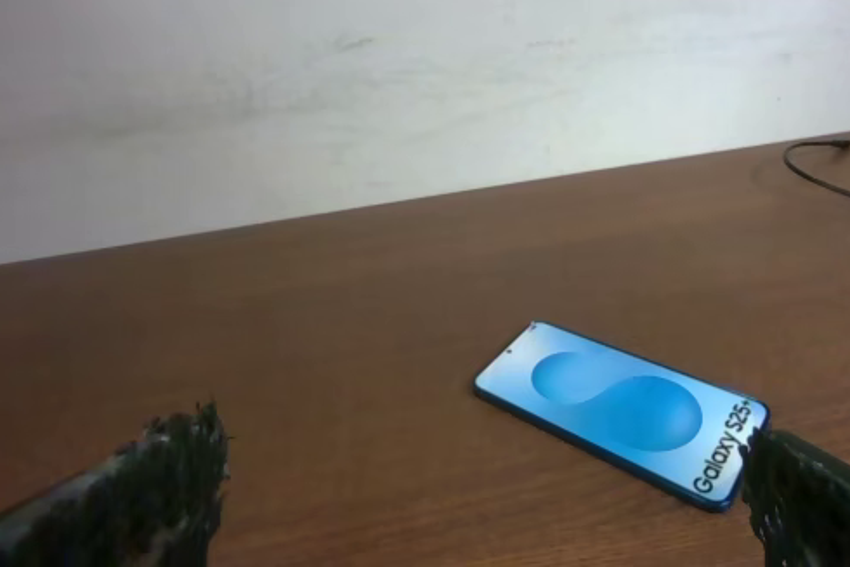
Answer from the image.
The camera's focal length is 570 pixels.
### Where along the depth axis is the phone at x=646, y=417, counting from the camera?
0.314 m.

### How long do you think the phone at x=646, y=417 is?
0.154 m.

